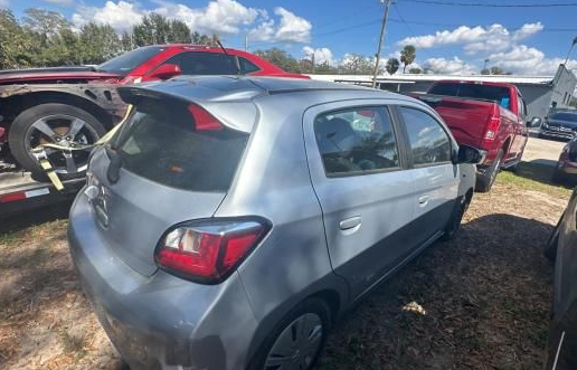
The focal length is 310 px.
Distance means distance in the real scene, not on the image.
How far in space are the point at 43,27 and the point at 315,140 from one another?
75.8 m

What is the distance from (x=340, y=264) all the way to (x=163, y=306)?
3.19ft

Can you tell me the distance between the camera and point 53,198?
3.60 m

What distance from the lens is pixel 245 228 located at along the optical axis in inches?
53.6

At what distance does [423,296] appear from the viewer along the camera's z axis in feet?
9.48

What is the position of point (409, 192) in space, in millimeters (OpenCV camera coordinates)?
(954, 62, 2361)

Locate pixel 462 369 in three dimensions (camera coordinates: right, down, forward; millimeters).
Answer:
(1289, 1364, 2180)

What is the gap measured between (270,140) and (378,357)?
183 centimetres

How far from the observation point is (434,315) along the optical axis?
2.67m

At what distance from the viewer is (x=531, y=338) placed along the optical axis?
8.18ft

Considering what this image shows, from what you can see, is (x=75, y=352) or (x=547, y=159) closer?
(x=75, y=352)

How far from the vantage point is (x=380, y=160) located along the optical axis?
2183 mm

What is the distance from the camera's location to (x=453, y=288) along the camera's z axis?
119 inches

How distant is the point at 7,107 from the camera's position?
385cm

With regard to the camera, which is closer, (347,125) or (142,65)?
(347,125)

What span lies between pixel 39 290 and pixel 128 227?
196 cm

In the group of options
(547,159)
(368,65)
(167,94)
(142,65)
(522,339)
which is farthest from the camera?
(368,65)

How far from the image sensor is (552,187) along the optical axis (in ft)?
22.1

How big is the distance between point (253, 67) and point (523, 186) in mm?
6382

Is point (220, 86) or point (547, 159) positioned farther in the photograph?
point (547, 159)

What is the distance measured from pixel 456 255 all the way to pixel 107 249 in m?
3.62

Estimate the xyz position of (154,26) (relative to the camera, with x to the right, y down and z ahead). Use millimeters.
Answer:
(-22286, -26731, 54602)

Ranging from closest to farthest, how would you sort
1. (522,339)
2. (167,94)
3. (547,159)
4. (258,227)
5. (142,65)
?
(258,227) → (167,94) → (522,339) → (142,65) → (547,159)
